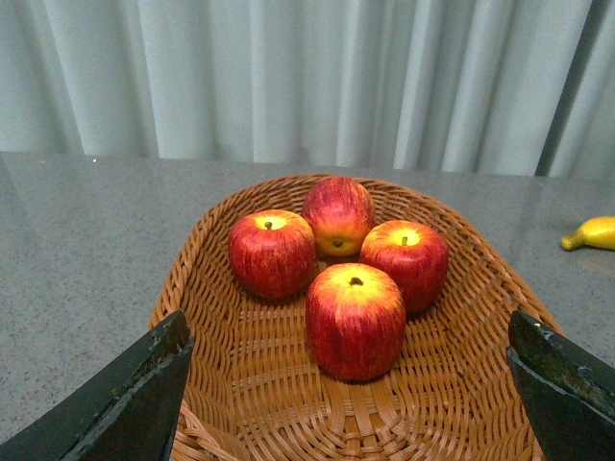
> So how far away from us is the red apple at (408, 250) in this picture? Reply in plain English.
Looks like 282 millimetres.
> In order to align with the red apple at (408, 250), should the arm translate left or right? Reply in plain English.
Confirmed: right.
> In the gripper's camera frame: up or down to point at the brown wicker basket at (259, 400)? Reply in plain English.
Go down to aim at the brown wicker basket at (259, 400).
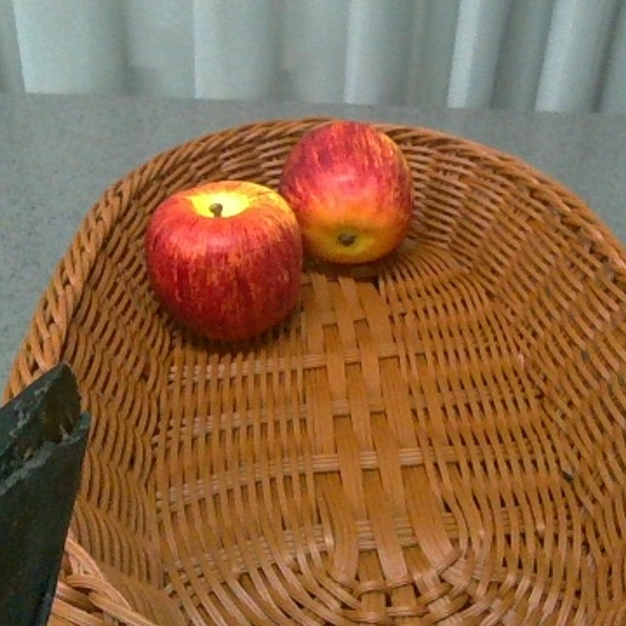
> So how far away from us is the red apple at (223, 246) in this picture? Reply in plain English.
Looks like 287 millimetres.
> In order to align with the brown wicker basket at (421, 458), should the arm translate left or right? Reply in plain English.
Confirmed: right.
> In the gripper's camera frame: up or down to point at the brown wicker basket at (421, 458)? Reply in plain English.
Go down to aim at the brown wicker basket at (421, 458).
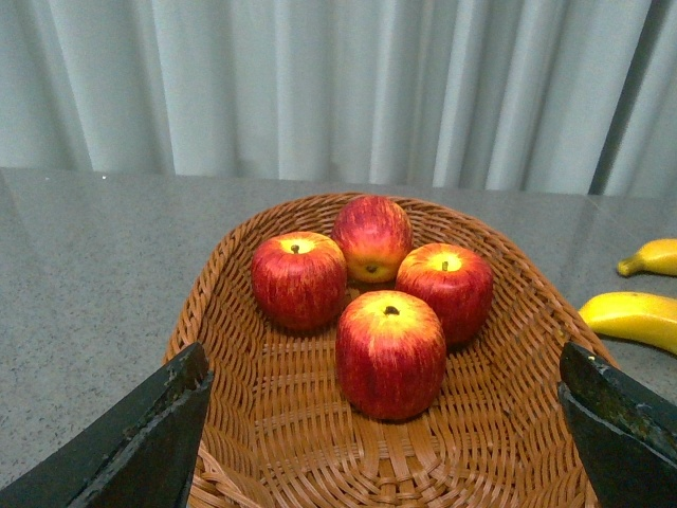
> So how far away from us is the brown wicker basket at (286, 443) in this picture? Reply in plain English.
Looks like 238 millimetres.
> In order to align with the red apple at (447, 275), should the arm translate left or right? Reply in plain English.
Confirmed: right.
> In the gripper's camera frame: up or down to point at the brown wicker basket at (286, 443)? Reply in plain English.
Go down to aim at the brown wicker basket at (286, 443).
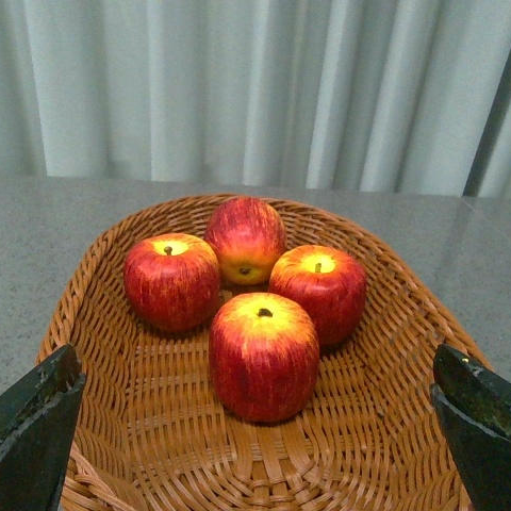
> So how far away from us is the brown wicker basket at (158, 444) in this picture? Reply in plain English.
Looks like 239 millimetres.
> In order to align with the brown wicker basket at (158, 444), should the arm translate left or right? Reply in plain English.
Confirmed: left.
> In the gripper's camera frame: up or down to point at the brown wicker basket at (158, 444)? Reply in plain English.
Go down to aim at the brown wicker basket at (158, 444).
